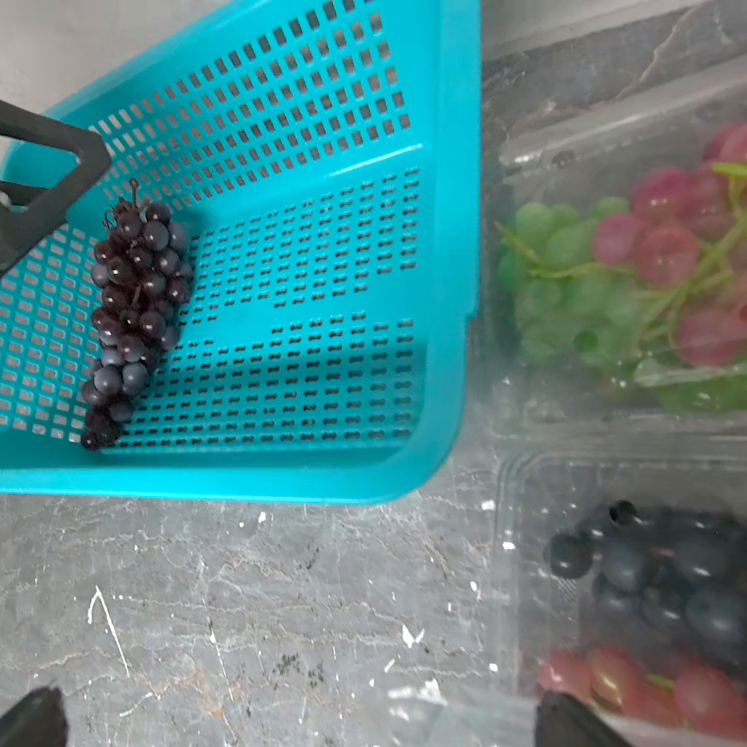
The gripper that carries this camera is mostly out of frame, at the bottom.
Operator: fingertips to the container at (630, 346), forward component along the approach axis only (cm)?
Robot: 11.2
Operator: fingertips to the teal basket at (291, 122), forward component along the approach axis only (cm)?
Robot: 30.4
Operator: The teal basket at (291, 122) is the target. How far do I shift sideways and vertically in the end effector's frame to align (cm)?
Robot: left by 1.3 and up by 11.6
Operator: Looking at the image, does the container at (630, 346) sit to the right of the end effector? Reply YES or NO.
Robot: YES
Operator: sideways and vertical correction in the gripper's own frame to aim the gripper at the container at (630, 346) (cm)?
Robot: right by 11.7 and up by 3.6
